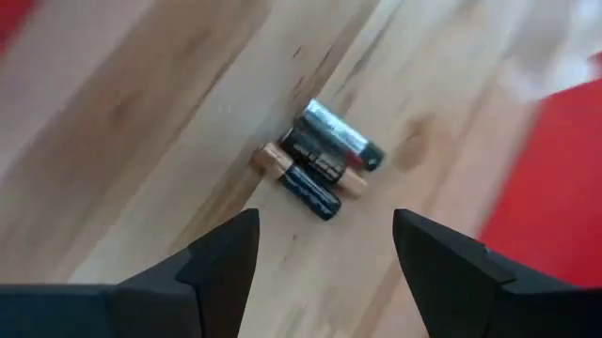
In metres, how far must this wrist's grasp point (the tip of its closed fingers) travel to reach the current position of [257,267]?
0.060

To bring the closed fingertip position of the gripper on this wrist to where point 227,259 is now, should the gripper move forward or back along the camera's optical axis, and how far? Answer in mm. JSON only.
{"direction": "back", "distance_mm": 37}

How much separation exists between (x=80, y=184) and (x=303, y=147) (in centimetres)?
9.8

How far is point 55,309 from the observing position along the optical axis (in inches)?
1.38

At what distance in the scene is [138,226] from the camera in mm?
134

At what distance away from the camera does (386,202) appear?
6.85 inches

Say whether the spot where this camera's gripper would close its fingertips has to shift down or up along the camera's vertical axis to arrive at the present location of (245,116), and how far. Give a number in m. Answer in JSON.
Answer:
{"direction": "up", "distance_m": 0.046}

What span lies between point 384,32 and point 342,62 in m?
0.034

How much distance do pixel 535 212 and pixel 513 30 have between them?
0.424 ft

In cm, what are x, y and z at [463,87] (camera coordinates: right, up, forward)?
(10.3, 5.4, 19.4)

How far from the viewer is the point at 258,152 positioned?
14.9 cm

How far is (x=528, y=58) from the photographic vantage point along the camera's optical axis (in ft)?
0.697

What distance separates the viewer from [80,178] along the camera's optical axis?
12.8 centimetres

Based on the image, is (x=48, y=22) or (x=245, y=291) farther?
(x=48, y=22)

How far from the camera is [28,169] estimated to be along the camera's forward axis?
0.402ft

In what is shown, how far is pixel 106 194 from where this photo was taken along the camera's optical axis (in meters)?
0.131

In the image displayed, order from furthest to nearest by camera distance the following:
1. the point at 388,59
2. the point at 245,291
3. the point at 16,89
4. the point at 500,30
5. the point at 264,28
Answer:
the point at 500,30
the point at 388,59
the point at 264,28
the point at 16,89
the point at 245,291

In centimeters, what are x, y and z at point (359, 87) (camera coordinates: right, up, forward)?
(3.2, 4.7, 17.0)

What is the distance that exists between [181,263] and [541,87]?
0.854ft

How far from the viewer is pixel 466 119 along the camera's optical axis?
19.4 cm

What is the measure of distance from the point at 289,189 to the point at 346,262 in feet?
0.173

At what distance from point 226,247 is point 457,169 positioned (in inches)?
6.52

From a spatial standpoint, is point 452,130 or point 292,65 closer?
point 292,65

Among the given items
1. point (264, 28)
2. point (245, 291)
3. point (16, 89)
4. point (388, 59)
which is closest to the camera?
point (245, 291)

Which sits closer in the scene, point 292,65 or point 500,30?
point 292,65

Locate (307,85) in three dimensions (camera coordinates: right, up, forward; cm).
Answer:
(0.2, 4.5, 16.1)

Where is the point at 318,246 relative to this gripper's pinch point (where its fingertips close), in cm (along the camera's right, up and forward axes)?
(-0.2, -2.1, 5.1)
